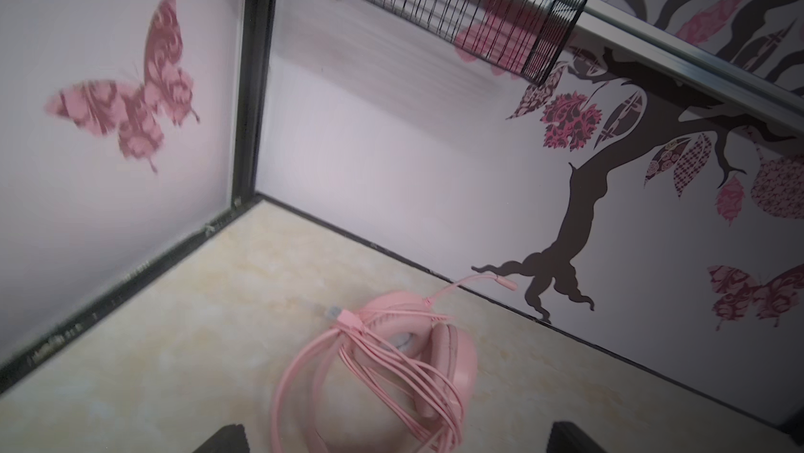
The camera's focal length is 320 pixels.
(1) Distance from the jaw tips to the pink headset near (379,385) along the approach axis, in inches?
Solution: 8.5 inches.
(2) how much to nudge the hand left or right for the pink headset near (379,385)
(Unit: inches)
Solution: Left by 0.6 inches.
